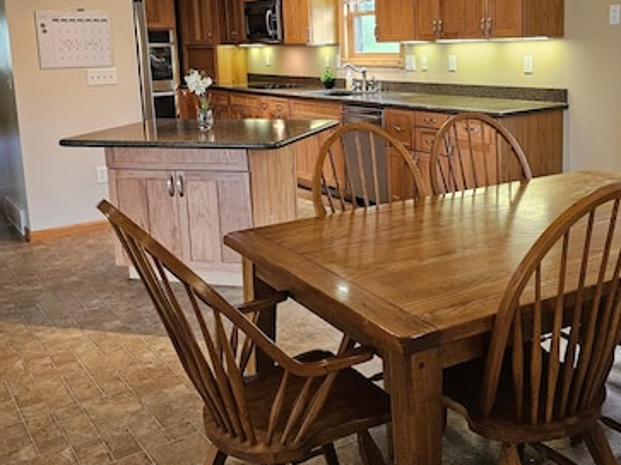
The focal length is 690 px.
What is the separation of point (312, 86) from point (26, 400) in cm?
470

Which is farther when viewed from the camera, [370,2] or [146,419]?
[370,2]

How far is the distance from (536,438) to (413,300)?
41 cm

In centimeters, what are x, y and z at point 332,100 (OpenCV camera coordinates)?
(18, -107, 548)

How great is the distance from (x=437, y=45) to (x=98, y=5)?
2512mm

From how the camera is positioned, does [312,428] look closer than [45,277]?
Yes

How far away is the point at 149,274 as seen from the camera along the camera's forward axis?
1527mm

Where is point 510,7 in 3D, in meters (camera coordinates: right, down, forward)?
(1.25, -1.41, 4.11)

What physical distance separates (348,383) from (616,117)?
3.05m

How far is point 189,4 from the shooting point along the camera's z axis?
7.63m

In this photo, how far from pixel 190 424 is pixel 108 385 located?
1.62 feet

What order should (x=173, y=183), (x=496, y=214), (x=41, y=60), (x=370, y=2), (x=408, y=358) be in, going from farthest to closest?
1. (x=370, y=2)
2. (x=41, y=60)
3. (x=173, y=183)
4. (x=496, y=214)
5. (x=408, y=358)

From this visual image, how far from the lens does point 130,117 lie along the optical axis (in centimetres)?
510

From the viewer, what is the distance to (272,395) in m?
1.75

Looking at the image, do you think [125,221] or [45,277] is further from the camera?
[45,277]

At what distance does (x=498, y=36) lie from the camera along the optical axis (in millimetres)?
4264

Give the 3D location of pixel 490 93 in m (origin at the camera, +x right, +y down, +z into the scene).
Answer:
(1.32, -1.02, 4.89)

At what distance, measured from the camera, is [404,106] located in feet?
15.6

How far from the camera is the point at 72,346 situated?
126 inches

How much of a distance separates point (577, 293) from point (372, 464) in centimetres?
70

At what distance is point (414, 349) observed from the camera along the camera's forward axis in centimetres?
134

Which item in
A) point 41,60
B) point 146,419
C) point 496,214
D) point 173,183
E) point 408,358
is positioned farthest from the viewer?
point 41,60

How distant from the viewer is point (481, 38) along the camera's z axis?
4.38 metres
